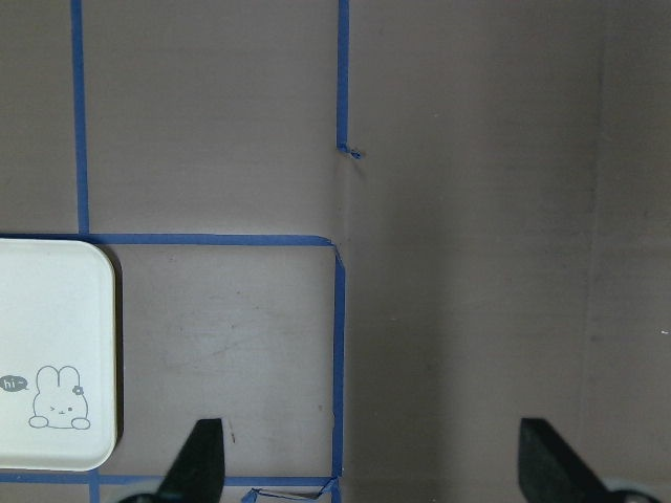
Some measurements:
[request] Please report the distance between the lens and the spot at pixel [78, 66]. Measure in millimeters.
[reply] About 441 mm.
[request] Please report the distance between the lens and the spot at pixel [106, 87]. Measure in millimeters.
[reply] About 444 mm.
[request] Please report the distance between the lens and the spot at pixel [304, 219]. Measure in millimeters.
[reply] About 457 mm.
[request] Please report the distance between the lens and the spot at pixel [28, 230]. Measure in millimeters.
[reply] About 457 mm.
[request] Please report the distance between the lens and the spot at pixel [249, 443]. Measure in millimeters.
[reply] About 479 mm.
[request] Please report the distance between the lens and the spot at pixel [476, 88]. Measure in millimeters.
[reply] About 446 mm.
